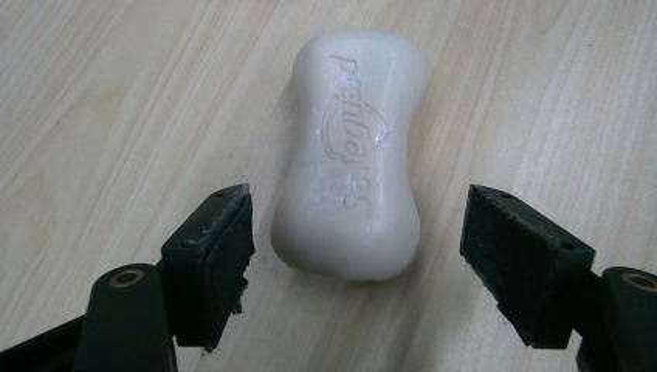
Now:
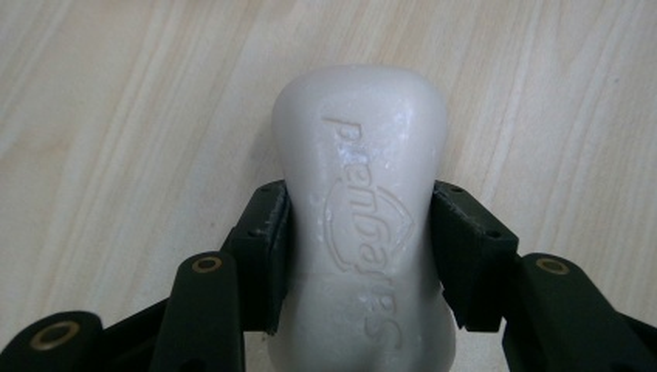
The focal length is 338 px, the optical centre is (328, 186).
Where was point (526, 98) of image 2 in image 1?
[506, 60]
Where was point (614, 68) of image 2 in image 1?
[587, 36]
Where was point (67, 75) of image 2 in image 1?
[130, 41]
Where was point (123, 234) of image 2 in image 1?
[158, 162]
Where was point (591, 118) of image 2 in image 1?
[566, 77]
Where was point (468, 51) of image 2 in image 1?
[456, 23]
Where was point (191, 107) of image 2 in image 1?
[223, 65]
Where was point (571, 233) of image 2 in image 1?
[547, 173]
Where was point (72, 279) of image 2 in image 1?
[113, 197]
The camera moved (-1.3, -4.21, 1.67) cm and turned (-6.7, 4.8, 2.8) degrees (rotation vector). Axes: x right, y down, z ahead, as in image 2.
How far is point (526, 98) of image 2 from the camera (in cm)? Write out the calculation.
Same point in image 1: (506, 60)
Lens distortion: small
Without the rotation = (506, 60) rotated by (6.7, -4.8, -2.8) degrees = (472, 11)
Shift in y = 11 − 98 = -87 px
Pixels from centre = 11 − 186 = -175 px
Depth = (focal length × move down − pixels from centre × move ahead) ÷ shift = (338 × (-4.21) − (-175) × 1.67) ÷ (-87) = (-1422.98 − (-292.25)) ÷ (-87) = -1130.73 ÷ (-87) = 13.0 cm
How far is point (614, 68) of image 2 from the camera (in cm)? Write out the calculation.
Same point in image 1: (587, 36)
Lens distortion: small
Without the rotation = (587, 36) rotated by (6.7, -4.8, -2.8) degrees = (550, -16)
Shift in y = -16 − 68 = -84 px
Pixels from centre = -16 − 186 = -202 px
Depth = (focal length × move down − pixels from centre × move ahead) ÷ shift = (338 × (-4.21) − (-202) × 1.67) ÷ (-84) = (-1422.98 − (-337.34)) ÷ (-84) = -1085.64 ÷ (-84) = 12.9 cm
